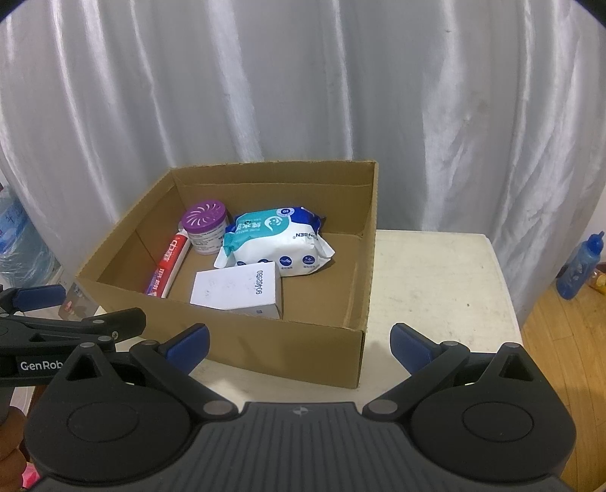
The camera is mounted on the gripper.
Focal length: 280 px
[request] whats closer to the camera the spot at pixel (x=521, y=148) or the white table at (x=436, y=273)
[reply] white table at (x=436, y=273)
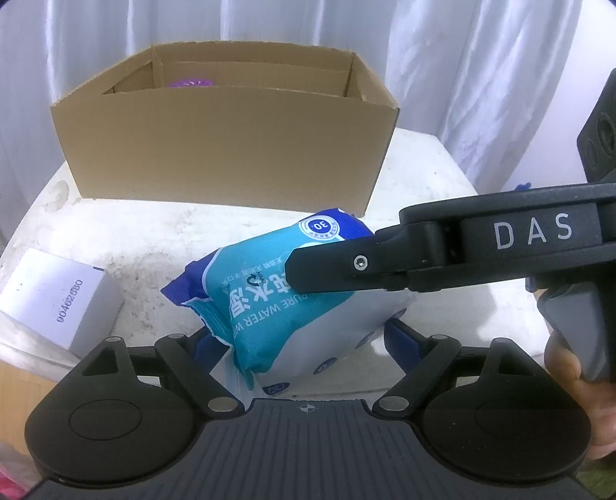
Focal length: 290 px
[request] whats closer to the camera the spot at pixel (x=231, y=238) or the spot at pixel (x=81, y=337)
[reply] spot at pixel (x=81, y=337)
